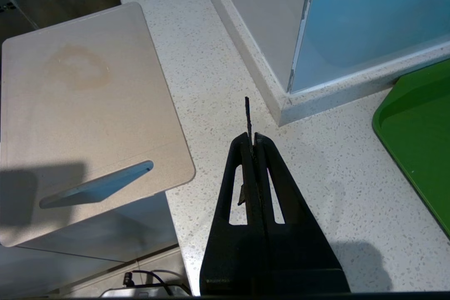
Q: To pick up the cutting board, how wide is it across?
A. 24.7 centimetres
B. 38.1 centimetres
A: A
Q: Looking at this photo, what's the depth of the cutting board?
A. 68.5 centimetres
B. 39.5 centimetres
A: B
